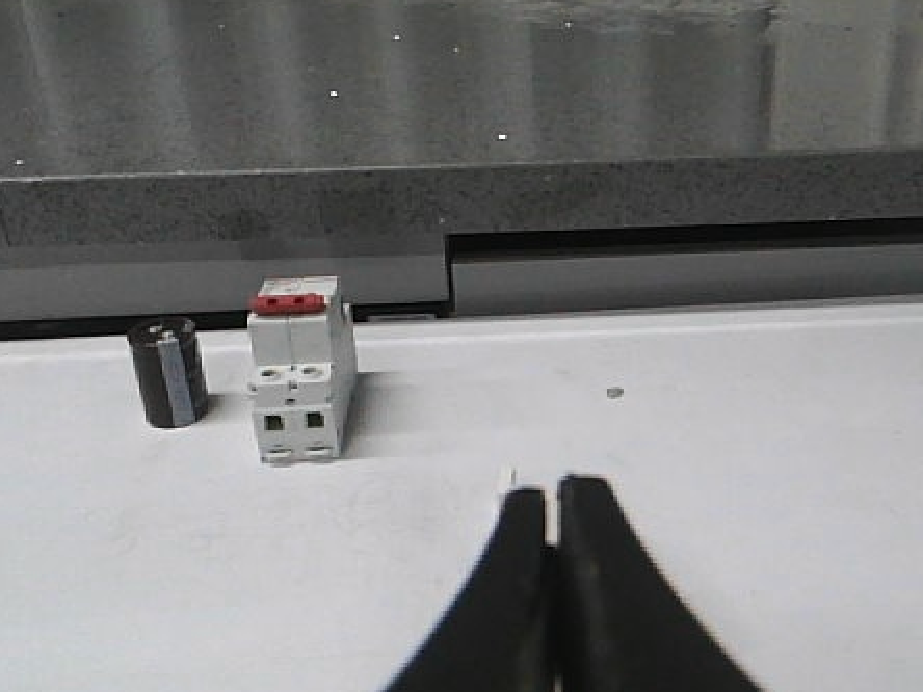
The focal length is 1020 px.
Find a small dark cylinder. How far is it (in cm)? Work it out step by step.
Pixel: (167, 358)
Edges: (158, 319), (180, 427)
Size in pixels = √((180 − 158)² + (427 − 319)²) = 110 px
True size ≈ 5.2 cm
Distance = focal length × true size ÷ size in pixels = 1020 × 5.2 ÷ 110 = 48.2 cm
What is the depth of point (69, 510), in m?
0.436
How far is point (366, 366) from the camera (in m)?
0.537
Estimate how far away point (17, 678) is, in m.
0.353
